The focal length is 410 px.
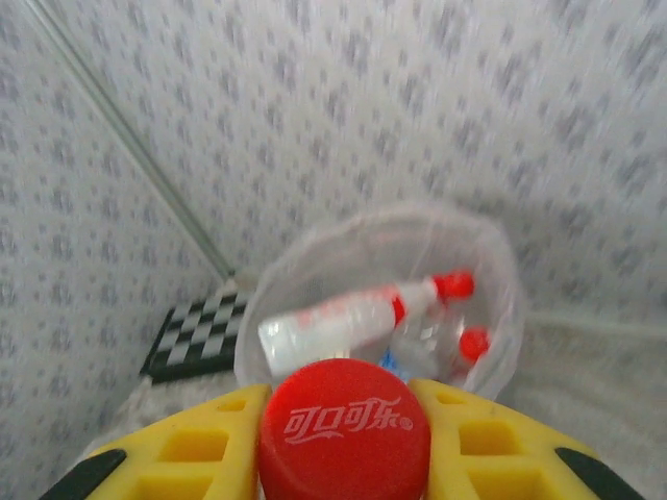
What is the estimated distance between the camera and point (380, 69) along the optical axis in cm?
49.8

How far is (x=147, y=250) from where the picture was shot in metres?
0.886

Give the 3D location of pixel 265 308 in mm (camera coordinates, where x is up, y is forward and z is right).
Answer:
(-60, 422, -72)

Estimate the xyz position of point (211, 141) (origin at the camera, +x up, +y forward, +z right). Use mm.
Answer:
(200, 742, -226)

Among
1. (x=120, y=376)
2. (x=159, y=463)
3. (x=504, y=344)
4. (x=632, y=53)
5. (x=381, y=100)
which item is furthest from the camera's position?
(x=120, y=376)

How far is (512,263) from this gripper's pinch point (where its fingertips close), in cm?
27.8

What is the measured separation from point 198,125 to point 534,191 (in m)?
0.561

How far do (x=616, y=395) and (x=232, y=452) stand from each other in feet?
1.926

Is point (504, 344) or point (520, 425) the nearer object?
point (520, 425)

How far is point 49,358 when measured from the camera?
2.426 ft

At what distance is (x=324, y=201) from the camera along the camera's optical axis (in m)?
0.712

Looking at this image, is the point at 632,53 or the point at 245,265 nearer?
the point at 632,53

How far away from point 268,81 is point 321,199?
212 mm

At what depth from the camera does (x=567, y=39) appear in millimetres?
389

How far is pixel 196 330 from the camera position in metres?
0.826

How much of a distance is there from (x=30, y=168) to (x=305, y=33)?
54.1 centimetres

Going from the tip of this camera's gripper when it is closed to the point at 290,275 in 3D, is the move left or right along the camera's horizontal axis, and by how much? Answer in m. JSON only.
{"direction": "left", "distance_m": 0.050}

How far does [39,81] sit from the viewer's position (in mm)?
701

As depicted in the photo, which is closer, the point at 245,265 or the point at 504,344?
the point at 504,344

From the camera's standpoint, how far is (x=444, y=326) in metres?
0.378

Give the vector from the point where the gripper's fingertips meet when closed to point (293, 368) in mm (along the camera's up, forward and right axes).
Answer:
(-75, 288, -40)

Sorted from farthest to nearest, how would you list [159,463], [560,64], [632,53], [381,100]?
[381,100] > [560,64] > [632,53] > [159,463]

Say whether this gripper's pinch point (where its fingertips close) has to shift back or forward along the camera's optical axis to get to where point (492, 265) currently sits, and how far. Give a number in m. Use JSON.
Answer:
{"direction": "forward", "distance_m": 0.260}

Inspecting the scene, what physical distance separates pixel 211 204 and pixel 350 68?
1.609 ft

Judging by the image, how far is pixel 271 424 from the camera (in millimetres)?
70

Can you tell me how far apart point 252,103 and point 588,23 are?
0.446 metres

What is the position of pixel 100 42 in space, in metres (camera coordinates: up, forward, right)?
(0.361, 0.697, -0.406)
